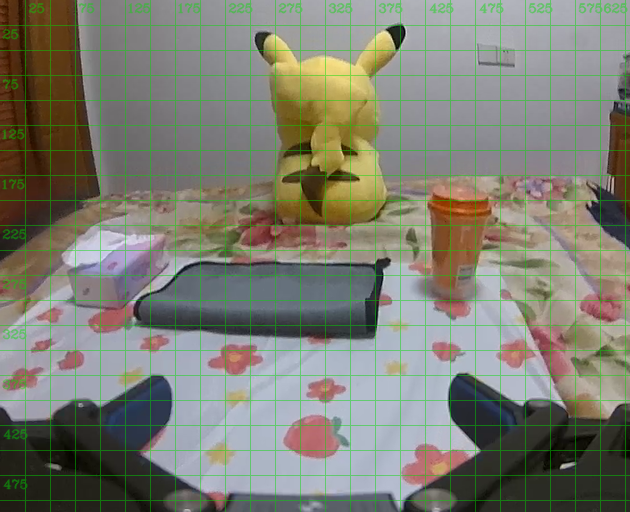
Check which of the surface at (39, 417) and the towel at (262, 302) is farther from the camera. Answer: towel at (262, 302)
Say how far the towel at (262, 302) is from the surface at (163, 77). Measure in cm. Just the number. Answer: 171.7
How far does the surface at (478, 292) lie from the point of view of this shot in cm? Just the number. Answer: 54.6
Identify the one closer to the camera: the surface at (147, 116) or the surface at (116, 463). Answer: surface at (116, 463)
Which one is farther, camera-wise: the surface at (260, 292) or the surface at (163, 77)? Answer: surface at (163, 77)
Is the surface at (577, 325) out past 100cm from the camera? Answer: no
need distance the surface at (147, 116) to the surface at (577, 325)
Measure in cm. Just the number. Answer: 200.1
